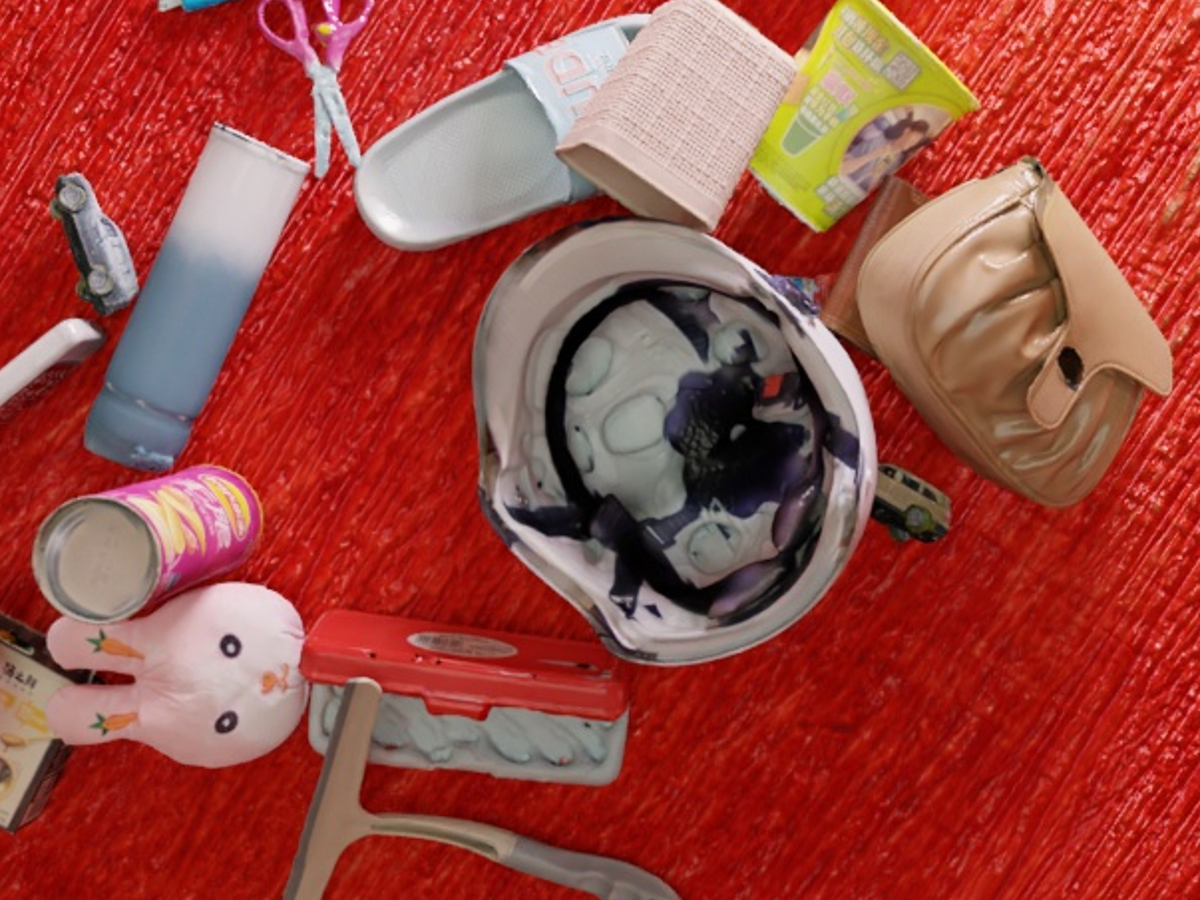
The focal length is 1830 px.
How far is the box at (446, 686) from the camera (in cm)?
113.1
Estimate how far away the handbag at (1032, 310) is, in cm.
107.2
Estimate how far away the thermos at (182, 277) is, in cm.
112.9
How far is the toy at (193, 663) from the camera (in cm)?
112.5
